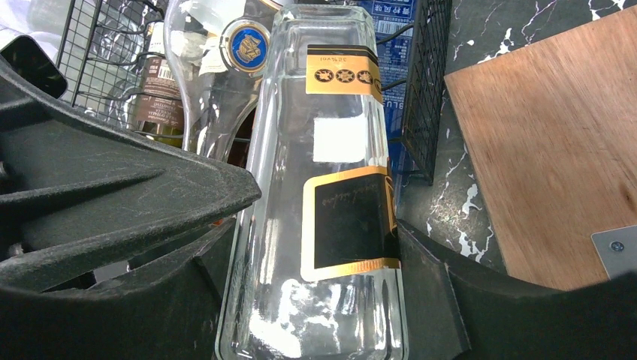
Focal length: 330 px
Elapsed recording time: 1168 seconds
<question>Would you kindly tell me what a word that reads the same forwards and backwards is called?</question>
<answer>It is called a palindrome.</answer>
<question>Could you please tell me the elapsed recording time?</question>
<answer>The elapsed recording time is 1168 seconds.</answer>
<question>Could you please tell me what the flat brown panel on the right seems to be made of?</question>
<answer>It seems to be made of wood.</answer>
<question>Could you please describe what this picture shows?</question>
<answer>A black gripper is holding a clear bottle with black and gold labels, with a wire basket of other bottles behind it and a flat brown panel on the right.</answer>
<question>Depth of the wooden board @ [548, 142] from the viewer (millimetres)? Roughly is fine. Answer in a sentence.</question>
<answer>The photo places the wooden board @ [548, 142] at a depth of 273 mm.</answer>
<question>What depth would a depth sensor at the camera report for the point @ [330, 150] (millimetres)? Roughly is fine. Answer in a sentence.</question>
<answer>By my estimate, the point @ [330, 150] is 138 mm from the camera.</answer>
